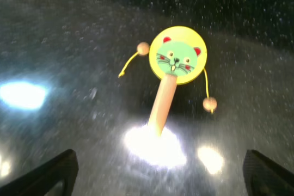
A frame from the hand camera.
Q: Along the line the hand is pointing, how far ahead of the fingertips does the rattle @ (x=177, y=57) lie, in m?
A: Approximately 0.08 metres
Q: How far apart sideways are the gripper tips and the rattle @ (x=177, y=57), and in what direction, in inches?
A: Right: 1 inch
